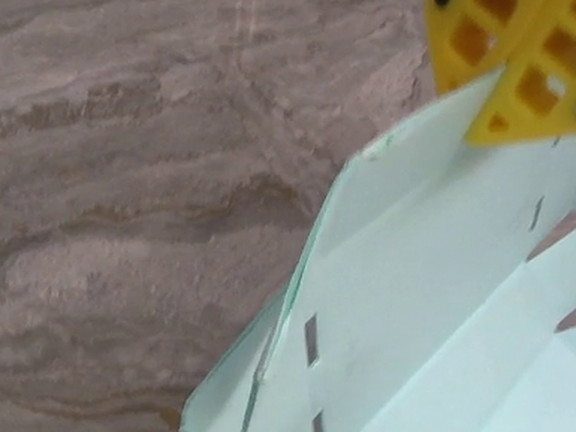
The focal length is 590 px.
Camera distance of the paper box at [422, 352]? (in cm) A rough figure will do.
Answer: 23 cm.
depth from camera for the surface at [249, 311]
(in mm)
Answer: 295 mm.
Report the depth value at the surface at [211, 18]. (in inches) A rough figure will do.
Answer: 20 in.
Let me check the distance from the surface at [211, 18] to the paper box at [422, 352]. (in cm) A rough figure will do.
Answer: 36 cm.
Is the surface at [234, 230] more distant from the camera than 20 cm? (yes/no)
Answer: Yes.
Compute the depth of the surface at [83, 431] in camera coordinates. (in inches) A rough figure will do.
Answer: 9 in.
